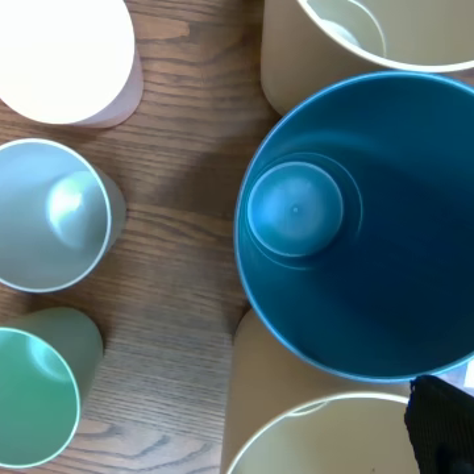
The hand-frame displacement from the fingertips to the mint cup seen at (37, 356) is 4.6 inches to the left, 5.4 inches down and 6.5 inches forward.
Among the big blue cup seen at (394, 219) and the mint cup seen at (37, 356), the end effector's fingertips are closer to the big blue cup.
